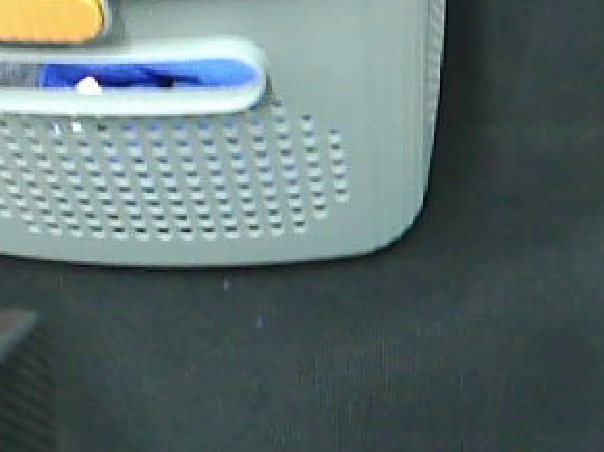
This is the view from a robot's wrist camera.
The camera is separated from the spot at (268, 137) by 40.5 cm.
Looking through the camera, the spot at (206, 258) is about 47.7 cm away.
Between the spot at (571, 48) and the spot at (368, 249), the one that comes first in depth is the spot at (368, 249).
The estimated depth of the spot at (279, 23) from the camera is 35.3 cm.
